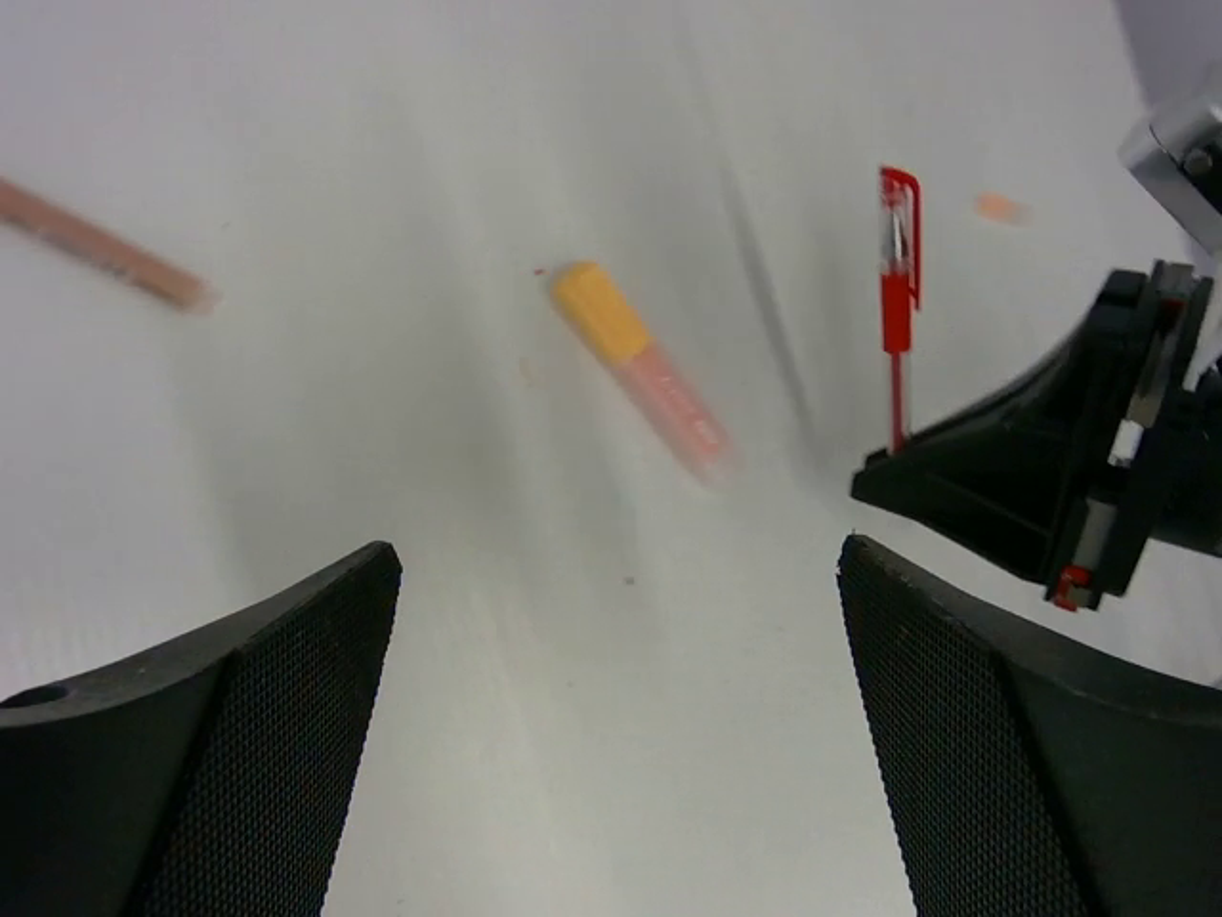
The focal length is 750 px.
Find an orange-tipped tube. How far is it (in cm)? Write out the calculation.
Location: (640, 375)
Edge pixels: (563, 265), (714, 467)
Apparent size = sqrt((714 - 563)^2 + (467 - 265)^2) = 252 px
True size: about 11.3 cm
Depth = focal length * true size / apparent size = 750 * 11.3 / 252 = 33.6 cm
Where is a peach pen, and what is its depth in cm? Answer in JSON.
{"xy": [104, 245], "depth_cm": 24.5}
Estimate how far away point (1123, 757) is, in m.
0.066
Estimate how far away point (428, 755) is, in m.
0.273
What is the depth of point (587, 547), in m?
0.313
